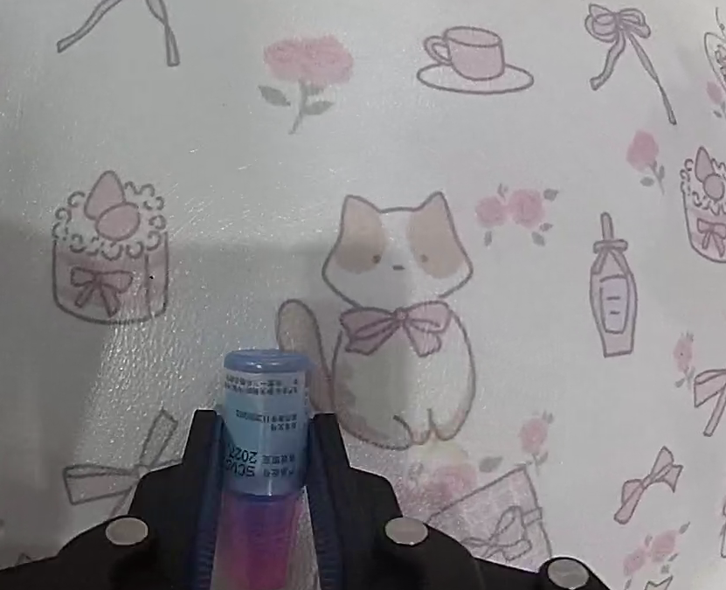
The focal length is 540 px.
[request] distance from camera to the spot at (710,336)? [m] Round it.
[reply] 0.15 m
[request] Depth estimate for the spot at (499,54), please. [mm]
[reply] 146 mm
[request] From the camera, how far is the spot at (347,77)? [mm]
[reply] 137 mm
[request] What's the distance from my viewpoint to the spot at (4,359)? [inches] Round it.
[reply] 5 in
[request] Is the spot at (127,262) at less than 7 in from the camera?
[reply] yes
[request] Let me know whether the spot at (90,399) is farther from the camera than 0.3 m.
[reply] no
